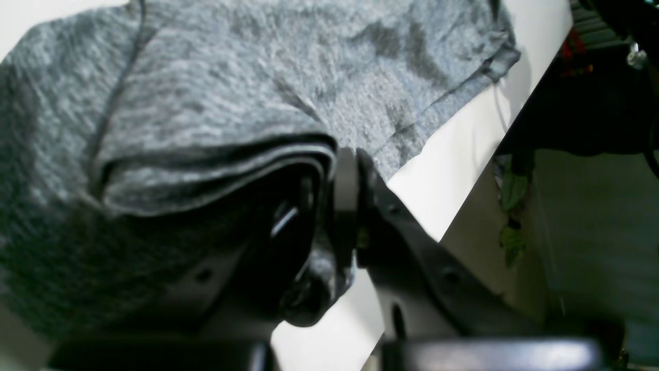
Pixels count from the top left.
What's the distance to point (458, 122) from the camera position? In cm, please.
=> 29
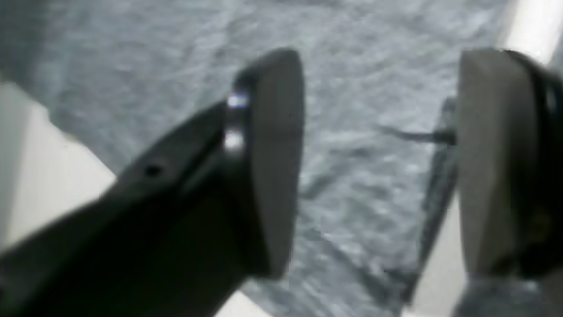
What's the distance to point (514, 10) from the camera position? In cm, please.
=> 18
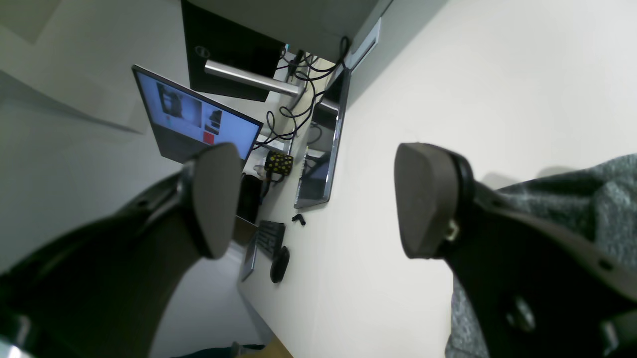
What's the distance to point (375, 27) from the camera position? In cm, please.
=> 60
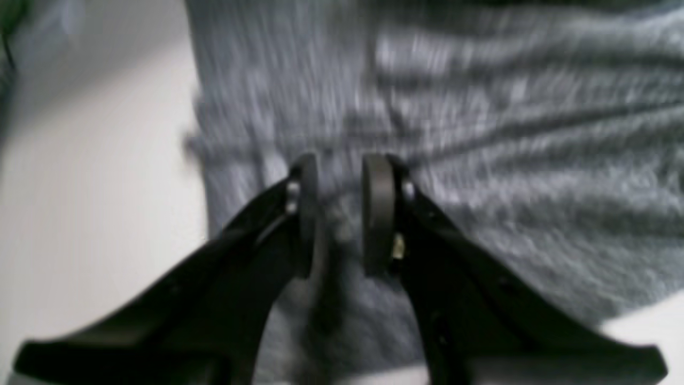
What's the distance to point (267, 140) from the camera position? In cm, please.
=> 17
